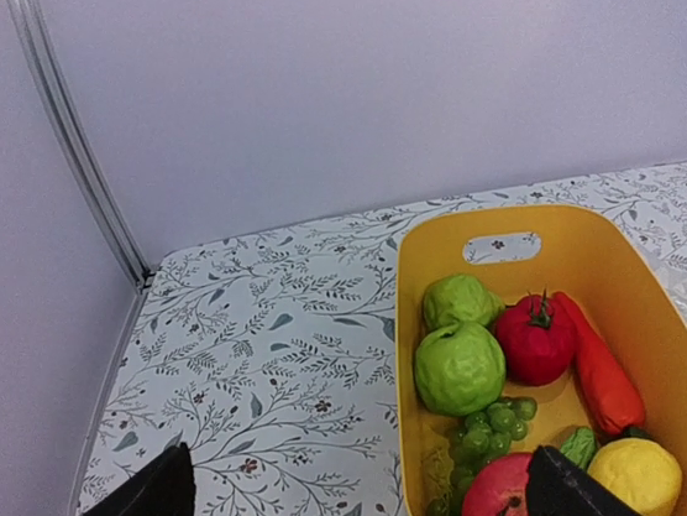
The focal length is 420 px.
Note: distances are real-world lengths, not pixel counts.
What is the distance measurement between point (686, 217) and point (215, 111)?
707 mm

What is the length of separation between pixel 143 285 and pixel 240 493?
43.7cm

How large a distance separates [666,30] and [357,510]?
0.806 m

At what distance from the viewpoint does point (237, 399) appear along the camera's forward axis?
40.8 cm

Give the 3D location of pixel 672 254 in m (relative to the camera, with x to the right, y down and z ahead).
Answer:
(0.431, -0.006, 0.436)

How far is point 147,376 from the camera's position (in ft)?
1.488

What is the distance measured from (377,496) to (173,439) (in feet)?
0.700

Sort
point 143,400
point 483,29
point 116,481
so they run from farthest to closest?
point 483,29 → point 143,400 → point 116,481

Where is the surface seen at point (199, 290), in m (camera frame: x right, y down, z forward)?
(-0.202, 0.045, 0.568)

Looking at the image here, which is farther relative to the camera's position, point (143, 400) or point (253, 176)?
point (253, 176)

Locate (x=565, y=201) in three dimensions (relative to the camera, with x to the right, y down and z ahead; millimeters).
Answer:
(335, -87, 573)

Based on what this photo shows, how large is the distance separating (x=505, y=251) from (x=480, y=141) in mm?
245

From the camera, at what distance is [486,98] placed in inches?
21.99

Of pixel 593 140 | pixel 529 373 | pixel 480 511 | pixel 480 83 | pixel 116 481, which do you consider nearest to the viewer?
pixel 480 511

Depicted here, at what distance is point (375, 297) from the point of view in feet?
1.614

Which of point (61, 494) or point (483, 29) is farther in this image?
point (483, 29)

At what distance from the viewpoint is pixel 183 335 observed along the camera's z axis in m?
0.501

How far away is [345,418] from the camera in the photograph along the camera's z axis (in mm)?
369

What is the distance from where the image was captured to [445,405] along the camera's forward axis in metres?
0.309

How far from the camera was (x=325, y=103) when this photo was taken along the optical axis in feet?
1.811

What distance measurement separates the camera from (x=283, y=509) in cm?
30.6

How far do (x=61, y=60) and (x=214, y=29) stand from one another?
235mm

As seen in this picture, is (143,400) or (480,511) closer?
(480,511)
